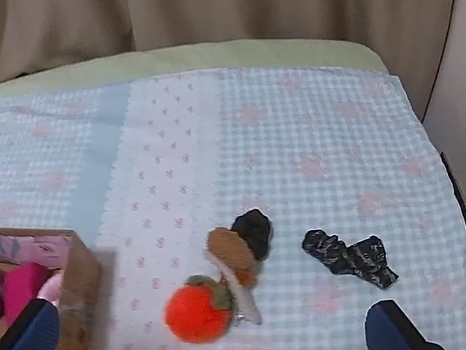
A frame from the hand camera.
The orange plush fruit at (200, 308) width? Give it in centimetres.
8.1 cm

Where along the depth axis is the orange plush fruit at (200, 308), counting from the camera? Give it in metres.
0.398 m

